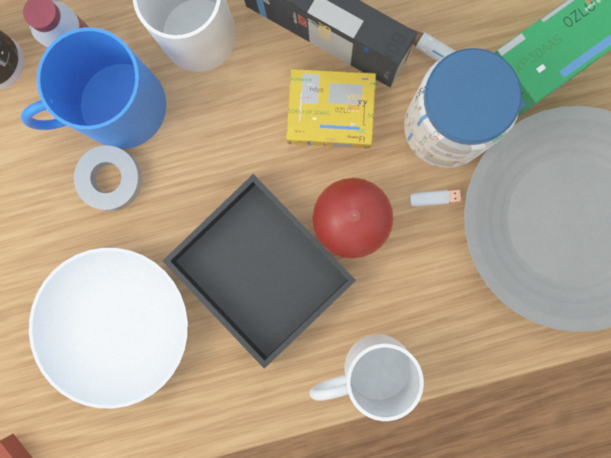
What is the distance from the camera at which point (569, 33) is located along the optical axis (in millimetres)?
685

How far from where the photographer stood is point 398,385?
0.75 metres

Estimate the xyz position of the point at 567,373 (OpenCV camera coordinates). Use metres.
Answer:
(0.485, 0.268, 1.370)

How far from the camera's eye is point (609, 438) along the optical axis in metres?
1.36

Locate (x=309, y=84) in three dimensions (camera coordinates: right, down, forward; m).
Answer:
(0.004, -0.145, 0.742)

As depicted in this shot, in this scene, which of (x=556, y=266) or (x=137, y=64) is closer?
(x=137, y=64)

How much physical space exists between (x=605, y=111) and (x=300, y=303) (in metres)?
0.36

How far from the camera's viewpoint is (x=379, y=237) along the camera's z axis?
0.70 metres

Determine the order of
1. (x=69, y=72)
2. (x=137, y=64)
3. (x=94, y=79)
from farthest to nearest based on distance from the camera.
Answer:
(x=94, y=79) → (x=69, y=72) → (x=137, y=64)

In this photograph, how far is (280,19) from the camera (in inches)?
29.44

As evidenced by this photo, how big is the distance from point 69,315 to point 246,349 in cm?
18.9

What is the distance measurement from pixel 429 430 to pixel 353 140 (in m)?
0.81

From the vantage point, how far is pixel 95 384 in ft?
2.44

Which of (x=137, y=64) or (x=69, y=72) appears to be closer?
(x=137, y=64)

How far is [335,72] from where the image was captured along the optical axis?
2.432ft

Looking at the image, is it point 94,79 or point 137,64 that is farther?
point 94,79

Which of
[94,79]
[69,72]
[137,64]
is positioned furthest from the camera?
[94,79]

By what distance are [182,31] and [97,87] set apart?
106 millimetres

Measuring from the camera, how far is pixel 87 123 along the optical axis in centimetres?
77.0

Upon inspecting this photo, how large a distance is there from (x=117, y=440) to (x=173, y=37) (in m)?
0.41

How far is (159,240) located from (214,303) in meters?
0.09

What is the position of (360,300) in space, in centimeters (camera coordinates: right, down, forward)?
(5.7, 7.3, 75.7)

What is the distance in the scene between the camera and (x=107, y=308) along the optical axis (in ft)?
2.50
